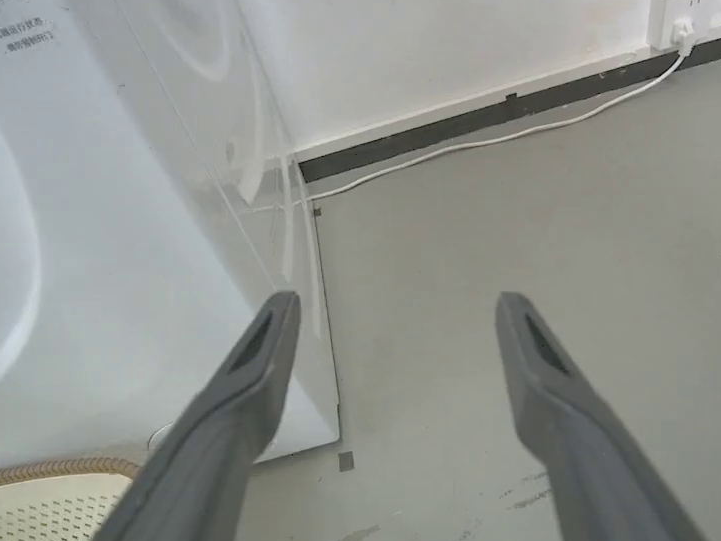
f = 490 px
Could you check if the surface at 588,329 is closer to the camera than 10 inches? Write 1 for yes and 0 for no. 0
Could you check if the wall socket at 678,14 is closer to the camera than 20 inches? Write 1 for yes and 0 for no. 0
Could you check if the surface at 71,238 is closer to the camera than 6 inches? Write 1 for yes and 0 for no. 0
